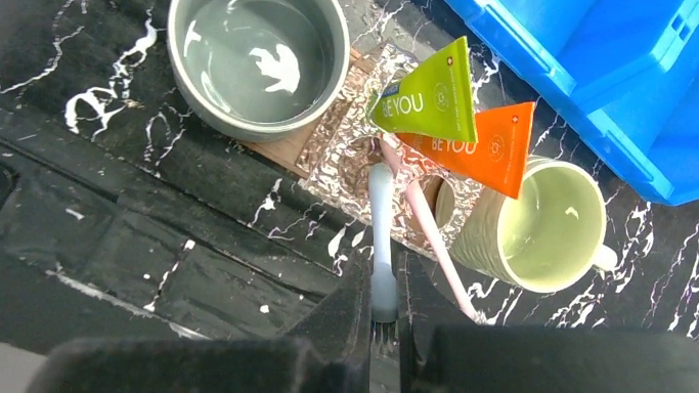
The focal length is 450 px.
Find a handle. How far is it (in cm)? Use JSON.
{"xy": [606, 256], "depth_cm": 33.0}
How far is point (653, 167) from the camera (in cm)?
40.4
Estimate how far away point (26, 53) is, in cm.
28.2
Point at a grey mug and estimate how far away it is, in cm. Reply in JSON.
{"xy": [259, 87], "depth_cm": 30.1}
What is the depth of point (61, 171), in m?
0.302
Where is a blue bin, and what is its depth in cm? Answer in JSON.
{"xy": [666, 46], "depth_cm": 31.4}
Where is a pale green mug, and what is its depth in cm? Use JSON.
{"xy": [530, 238], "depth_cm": 36.9}
